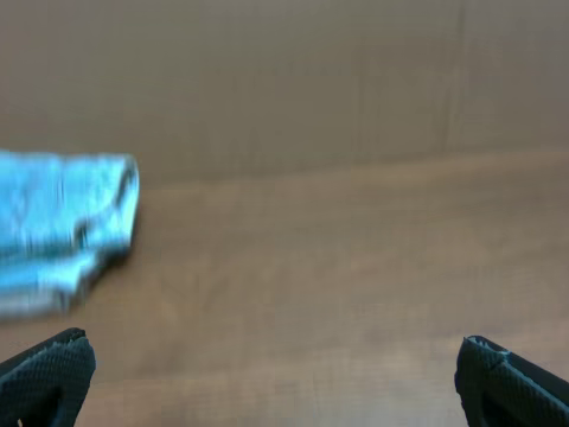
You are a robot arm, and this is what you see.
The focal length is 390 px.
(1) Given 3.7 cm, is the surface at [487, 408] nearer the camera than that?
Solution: no
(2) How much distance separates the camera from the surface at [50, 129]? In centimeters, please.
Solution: 57.1 cm
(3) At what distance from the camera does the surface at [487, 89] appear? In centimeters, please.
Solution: 61.1 cm
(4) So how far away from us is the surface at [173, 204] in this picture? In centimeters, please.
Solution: 55.8 cm
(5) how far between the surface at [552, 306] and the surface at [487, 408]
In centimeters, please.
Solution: 32.2 cm
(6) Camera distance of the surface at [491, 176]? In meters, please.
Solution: 0.578 m
